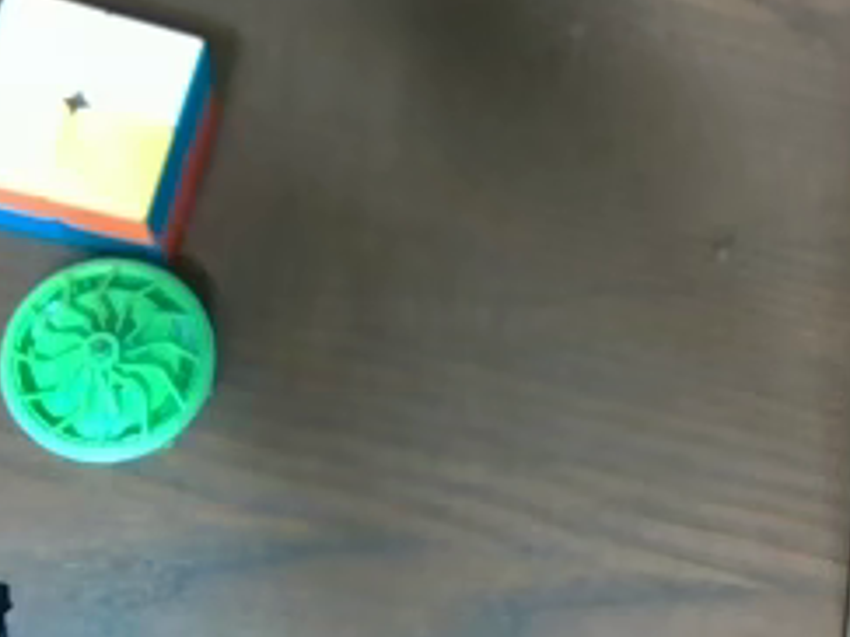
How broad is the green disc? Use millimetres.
52 mm
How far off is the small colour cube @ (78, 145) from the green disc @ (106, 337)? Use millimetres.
49 mm
